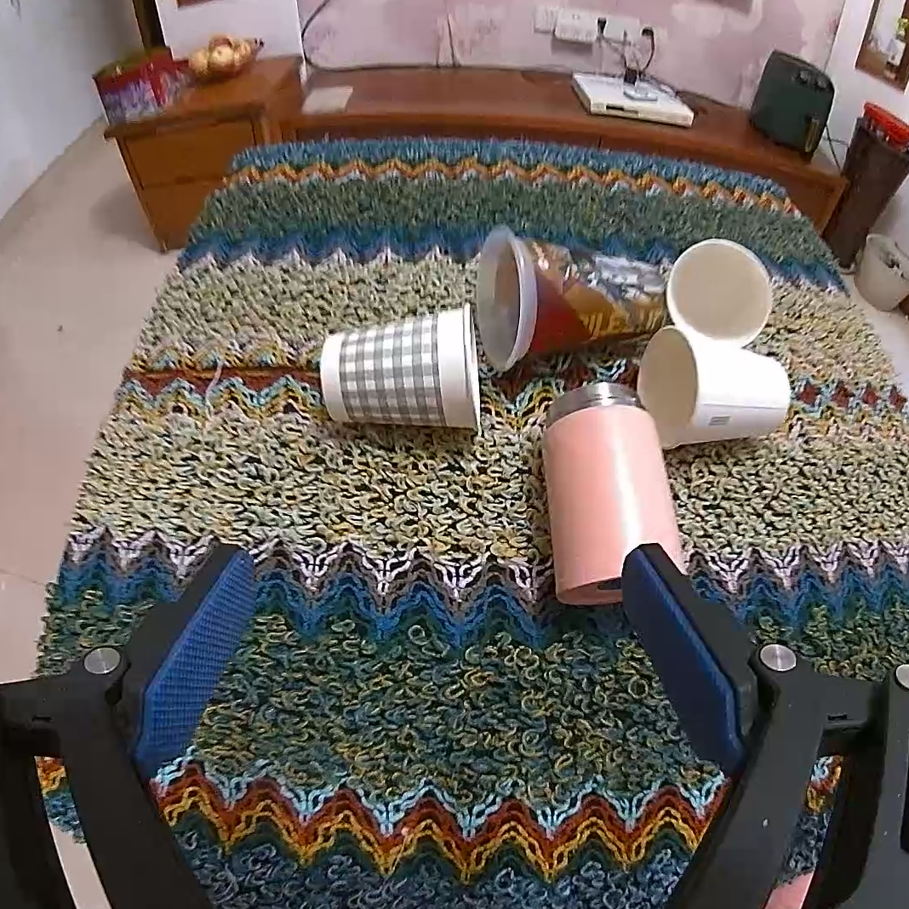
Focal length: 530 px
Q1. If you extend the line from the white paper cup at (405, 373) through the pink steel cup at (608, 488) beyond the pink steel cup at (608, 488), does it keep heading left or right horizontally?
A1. right

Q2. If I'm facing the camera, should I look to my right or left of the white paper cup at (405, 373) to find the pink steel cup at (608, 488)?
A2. left

